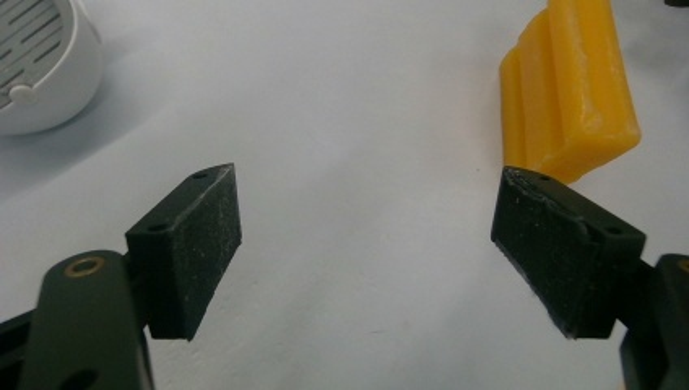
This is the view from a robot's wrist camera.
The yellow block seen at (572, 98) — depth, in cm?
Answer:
About 17.0 centimeters from the camera.
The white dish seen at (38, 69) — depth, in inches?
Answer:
It's about 7.2 inches away.
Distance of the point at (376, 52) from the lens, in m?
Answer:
About 0.253 meters from the camera.
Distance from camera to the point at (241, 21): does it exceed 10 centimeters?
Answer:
Yes
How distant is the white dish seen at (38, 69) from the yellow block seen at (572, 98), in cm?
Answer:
I get 27.3 centimeters.
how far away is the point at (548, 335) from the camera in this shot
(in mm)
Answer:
I'd say 186 millimeters.
